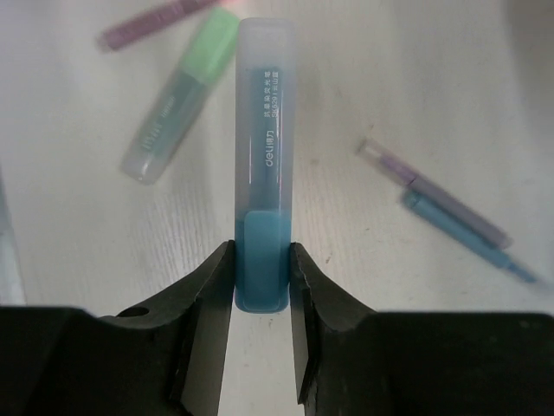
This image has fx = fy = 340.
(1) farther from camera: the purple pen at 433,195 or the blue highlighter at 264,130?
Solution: The purple pen is the more distant one.
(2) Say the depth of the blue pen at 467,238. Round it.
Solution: Somewhere near 0.23 m.
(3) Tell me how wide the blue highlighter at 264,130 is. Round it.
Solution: 0.02 m
